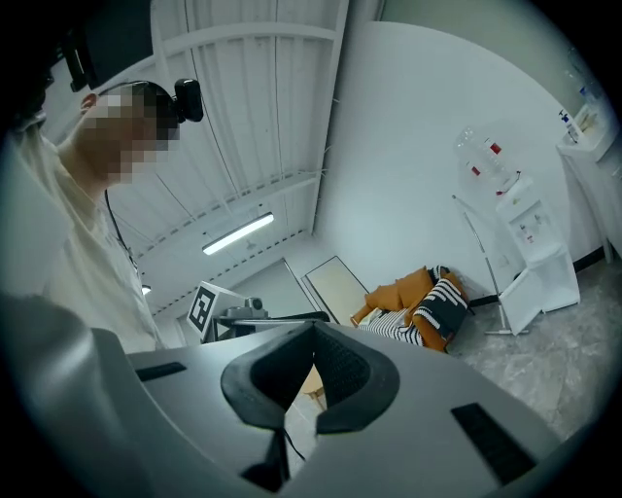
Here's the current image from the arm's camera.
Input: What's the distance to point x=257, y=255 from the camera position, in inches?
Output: 146.7 in.
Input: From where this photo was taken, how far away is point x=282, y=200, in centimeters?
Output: 259.9 cm.
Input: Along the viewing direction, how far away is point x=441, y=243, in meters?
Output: 1.204 m.
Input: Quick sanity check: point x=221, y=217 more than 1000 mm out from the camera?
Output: Yep.
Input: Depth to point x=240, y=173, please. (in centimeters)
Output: 169.4 cm.
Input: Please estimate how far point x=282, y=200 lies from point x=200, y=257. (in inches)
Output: 75.6 in.
